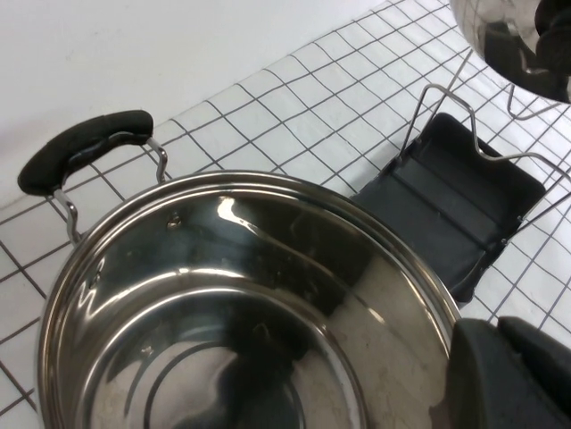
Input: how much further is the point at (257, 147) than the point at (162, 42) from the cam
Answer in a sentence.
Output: I'd say 8.1 centimeters.
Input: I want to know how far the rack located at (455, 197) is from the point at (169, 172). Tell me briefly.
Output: Roughly 28.5 centimeters in a straight line.
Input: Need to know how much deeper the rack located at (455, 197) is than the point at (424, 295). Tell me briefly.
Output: Roughly 22.6 centimeters.
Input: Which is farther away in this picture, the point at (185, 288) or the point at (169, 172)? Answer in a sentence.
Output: The point at (169, 172) sits farther back.
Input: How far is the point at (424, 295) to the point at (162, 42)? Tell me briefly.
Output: Looks like 29.4 centimeters.
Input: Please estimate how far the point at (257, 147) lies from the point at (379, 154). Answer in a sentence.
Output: I'd say 13.6 centimeters.
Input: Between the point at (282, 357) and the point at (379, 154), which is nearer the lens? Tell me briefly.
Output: The point at (282, 357).
